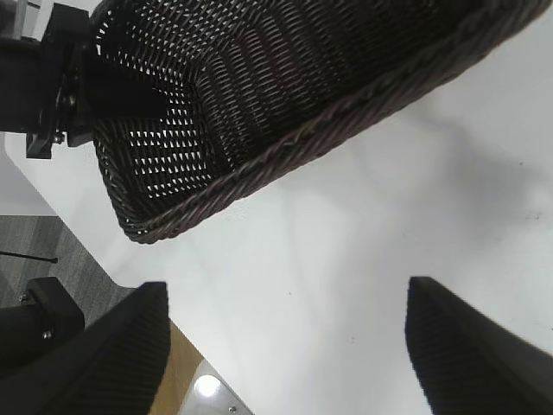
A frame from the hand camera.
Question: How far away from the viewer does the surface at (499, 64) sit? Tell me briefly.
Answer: Looks like 27.9 centimetres.

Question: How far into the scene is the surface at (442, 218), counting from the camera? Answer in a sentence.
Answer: I'd estimate 28.5 centimetres.

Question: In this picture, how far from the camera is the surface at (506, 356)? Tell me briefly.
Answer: Close to 7.9 centimetres.

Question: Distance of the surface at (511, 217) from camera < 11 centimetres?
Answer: no

